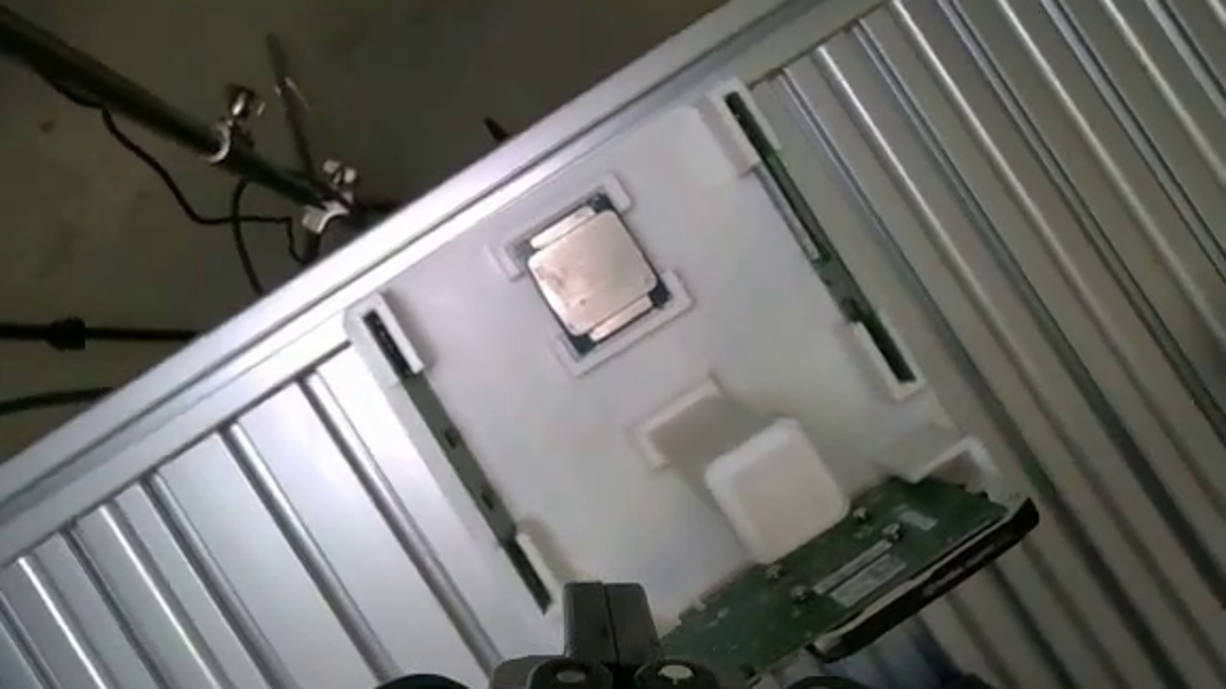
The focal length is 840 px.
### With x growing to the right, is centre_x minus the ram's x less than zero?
yes

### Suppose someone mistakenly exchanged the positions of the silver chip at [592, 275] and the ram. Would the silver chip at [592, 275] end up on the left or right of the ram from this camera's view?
right

